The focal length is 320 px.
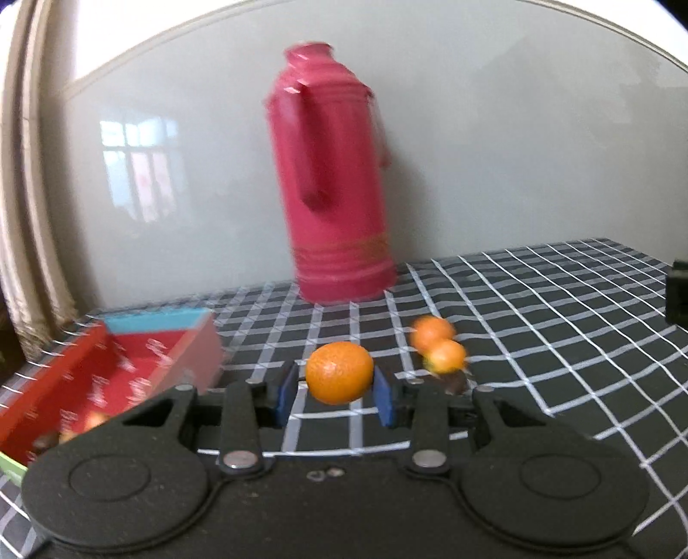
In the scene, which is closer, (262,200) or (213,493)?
(213,493)

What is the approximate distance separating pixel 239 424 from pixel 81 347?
0.33 metres

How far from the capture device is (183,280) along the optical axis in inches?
22.63

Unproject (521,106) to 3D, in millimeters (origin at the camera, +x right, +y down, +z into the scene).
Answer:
(338, -341, 441)

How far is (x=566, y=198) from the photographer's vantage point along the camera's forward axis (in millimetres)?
491

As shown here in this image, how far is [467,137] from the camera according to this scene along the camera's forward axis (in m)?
0.47

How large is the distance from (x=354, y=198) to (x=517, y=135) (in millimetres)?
359

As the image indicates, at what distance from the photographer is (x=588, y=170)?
467 millimetres

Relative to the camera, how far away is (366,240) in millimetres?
403

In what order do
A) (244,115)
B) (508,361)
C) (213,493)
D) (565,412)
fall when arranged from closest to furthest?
(213,493) → (565,412) → (508,361) → (244,115)

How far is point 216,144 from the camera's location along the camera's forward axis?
49.0cm

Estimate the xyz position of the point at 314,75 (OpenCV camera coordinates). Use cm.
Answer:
(-2.8, -26.6, 32.8)

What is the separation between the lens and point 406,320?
1.132 feet

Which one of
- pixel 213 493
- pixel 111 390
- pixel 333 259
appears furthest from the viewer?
pixel 333 259

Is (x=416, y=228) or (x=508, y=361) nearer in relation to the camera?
(x=508, y=361)

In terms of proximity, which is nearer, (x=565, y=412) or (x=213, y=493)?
(x=213, y=493)

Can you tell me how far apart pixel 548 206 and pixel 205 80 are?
0.68 m

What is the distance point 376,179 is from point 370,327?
0.19 metres

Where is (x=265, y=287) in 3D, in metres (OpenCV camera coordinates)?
(-0.121, -0.008, 0.532)

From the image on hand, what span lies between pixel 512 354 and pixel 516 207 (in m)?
0.37

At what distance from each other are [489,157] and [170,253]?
2.022 ft

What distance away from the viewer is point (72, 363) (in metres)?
0.25

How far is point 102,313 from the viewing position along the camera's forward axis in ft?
1.81
